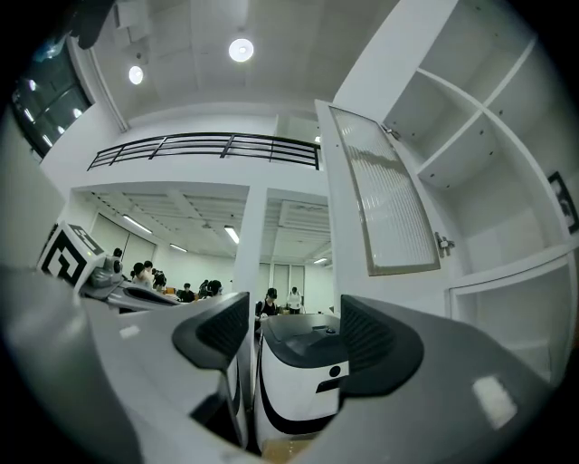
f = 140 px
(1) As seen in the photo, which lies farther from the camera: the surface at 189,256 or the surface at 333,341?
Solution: the surface at 189,256
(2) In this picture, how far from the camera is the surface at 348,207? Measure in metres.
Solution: about 0.215 m
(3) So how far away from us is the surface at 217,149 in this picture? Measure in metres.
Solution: about 1.906 m
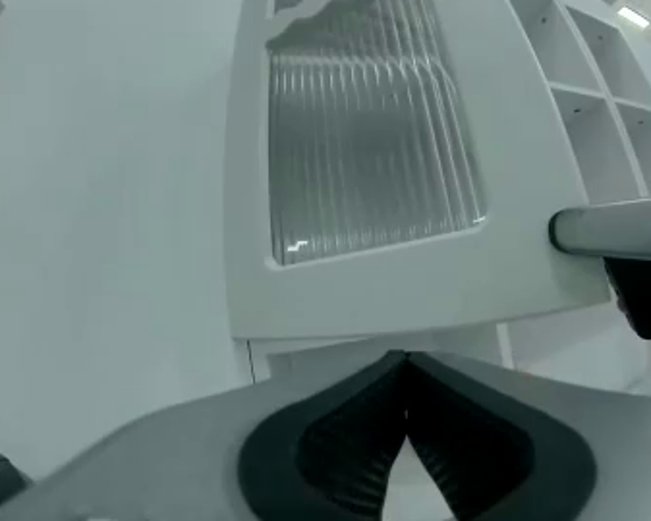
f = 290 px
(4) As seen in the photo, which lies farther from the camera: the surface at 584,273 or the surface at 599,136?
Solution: the surface at 599,136
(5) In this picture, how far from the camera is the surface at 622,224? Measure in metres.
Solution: about 0.084 m
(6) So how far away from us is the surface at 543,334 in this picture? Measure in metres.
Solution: about 0.539 m
